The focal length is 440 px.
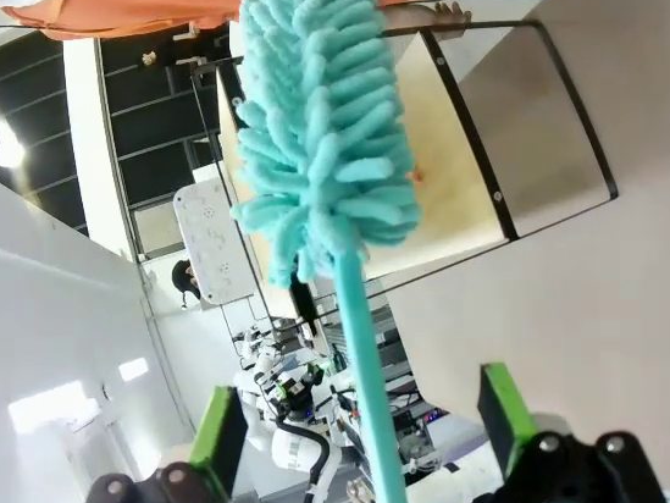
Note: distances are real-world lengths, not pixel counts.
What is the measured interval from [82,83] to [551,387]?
5.42m

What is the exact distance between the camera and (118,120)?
14.816 feet

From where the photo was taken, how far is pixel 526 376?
28.90 inches

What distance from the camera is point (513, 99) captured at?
548mm

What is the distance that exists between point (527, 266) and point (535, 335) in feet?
0.40

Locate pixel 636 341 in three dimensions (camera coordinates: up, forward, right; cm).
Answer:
(-10.5, 43.0, 35.3)

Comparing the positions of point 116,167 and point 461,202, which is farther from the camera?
point 116,167

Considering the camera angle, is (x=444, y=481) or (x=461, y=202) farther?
(x=444, y=481)

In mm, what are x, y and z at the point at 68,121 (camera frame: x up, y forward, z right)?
(1505, 4356, -3075)

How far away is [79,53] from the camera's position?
4.30 meters

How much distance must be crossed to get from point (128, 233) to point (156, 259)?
1.416ft

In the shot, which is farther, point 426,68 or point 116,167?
point 116,167

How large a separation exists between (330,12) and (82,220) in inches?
205.17

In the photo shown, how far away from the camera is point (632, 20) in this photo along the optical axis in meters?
0.30

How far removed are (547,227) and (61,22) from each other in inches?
27.20

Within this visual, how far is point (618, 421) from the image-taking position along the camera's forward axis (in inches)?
18.98

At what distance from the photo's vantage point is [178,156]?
468.9cm

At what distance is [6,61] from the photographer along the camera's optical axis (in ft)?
13.33

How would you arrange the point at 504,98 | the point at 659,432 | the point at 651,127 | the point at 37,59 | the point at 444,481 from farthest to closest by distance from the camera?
the point at 37,59, the point at 444,481, the point at 504,98, the point at 659,432, the point at 651,127

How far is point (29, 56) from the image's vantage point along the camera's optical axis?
4134 mm

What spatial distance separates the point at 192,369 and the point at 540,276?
474.3cm

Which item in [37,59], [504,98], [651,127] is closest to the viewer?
[651,127]

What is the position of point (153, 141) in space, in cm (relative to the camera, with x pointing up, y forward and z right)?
(123.9, 460.6, -203.9)
